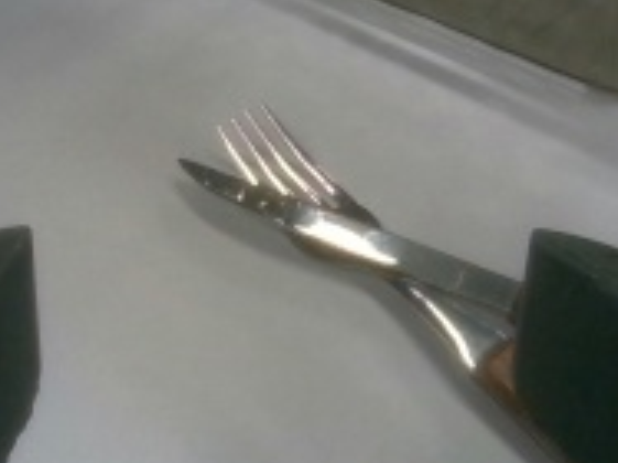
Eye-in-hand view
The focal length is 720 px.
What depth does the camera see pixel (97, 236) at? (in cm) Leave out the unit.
22.2

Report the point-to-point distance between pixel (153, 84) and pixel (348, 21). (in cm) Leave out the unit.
7.8

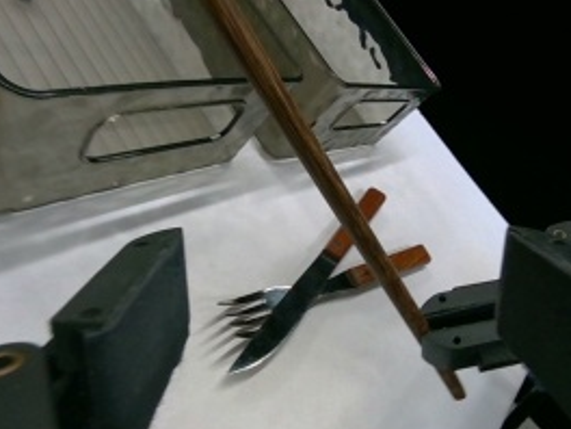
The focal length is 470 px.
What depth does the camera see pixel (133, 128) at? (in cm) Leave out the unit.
26.6

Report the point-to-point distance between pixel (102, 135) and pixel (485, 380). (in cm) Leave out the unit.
30.1

